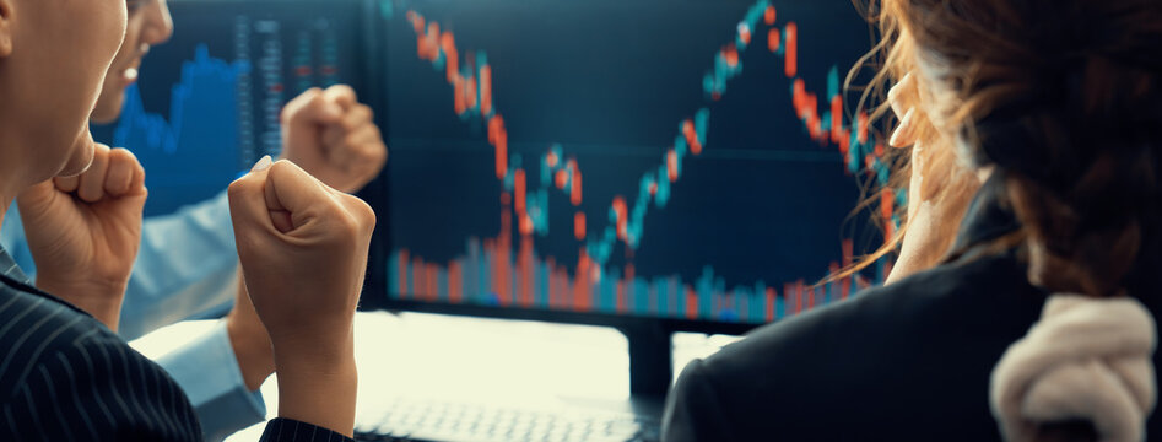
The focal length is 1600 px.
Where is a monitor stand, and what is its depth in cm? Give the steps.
Position in the image: (649, 360)
Edges: (646, 322), (653, 399)
Span in the image = √((653 − 646)² + (399 − 322)²) = 77 px
True span ≈ 9.0 cm
Distance = focal length × true span / span in the image = 1600 × 9.0 / 77 = 187.0 cm
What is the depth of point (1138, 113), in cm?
101.0
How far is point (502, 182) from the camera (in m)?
1.81
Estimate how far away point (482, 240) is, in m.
1.83
